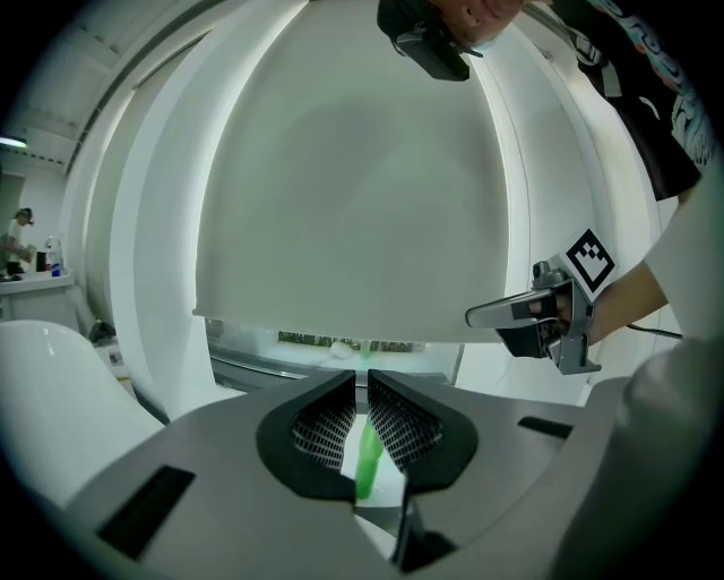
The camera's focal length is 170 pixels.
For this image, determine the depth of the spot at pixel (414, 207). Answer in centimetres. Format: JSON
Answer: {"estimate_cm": 34.3}
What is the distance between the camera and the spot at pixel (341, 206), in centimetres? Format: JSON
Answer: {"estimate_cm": 34.6}
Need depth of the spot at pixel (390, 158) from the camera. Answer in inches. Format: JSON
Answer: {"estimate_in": 13.2}
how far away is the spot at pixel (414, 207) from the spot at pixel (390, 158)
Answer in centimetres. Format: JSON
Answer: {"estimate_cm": 13.4}
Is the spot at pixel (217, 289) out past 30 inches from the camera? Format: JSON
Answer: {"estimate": false}
